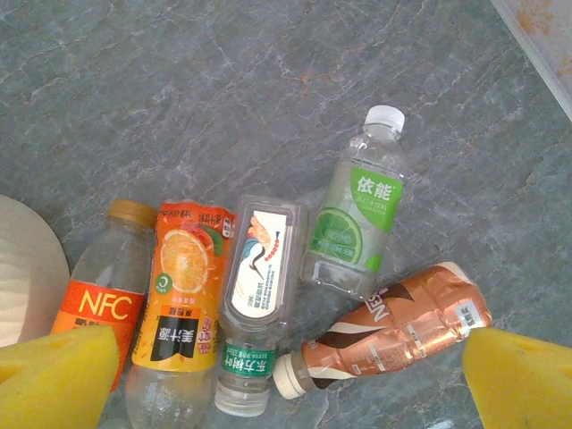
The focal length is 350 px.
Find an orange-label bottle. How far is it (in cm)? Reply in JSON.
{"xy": [177, 334], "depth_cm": 25.1}
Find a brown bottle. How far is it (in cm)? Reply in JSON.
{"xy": [425, 313], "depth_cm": 24.3}
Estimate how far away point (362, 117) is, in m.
0.339
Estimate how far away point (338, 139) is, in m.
0.335
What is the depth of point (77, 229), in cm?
33.2
